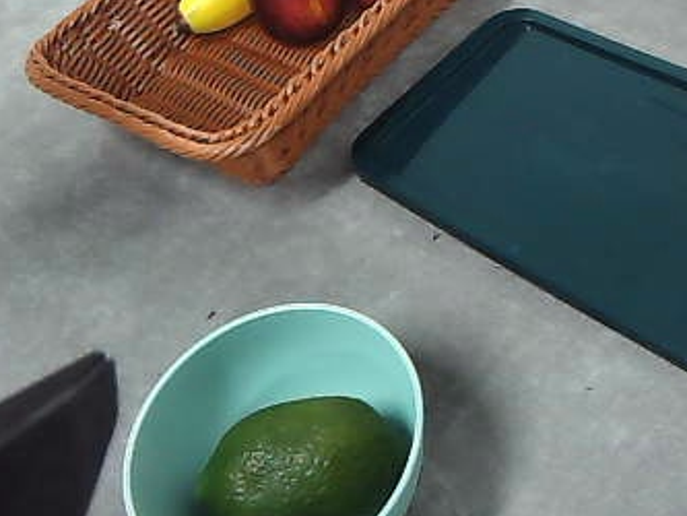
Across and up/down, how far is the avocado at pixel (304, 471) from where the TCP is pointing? left 6 centimeters, down 17 centimeters
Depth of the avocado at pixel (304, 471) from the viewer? 35 centimeters
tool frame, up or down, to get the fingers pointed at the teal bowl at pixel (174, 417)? down
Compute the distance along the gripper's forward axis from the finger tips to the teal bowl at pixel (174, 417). 22 centimeters
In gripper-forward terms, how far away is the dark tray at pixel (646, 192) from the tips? 33 centimeters
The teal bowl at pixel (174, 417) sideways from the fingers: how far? left 12 centimeters
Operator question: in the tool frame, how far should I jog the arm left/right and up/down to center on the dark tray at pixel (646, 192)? right 10 centimeters, down 12 centimeters
